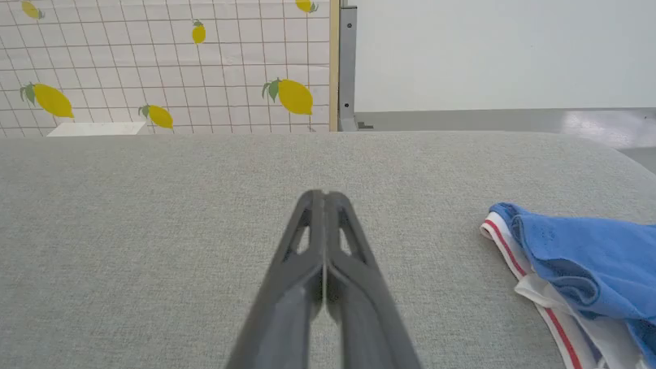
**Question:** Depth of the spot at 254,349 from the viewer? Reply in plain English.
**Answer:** The distance from the camera to the spot at 254,349 comes out to 6.4 cm.

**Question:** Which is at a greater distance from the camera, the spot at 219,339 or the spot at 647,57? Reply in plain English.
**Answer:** Between the spot at 647,57 and the spot at 219,339, the one that lies farther from the camera is the spot at 647,57.

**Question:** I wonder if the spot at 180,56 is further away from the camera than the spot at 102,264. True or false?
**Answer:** true

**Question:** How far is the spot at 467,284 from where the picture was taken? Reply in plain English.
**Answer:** The depth at the spot at 467,284 is 26.9 cm.

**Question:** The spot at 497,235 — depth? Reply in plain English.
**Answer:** The spot at 497,235 appears at a camera distance of 28.9 cm.

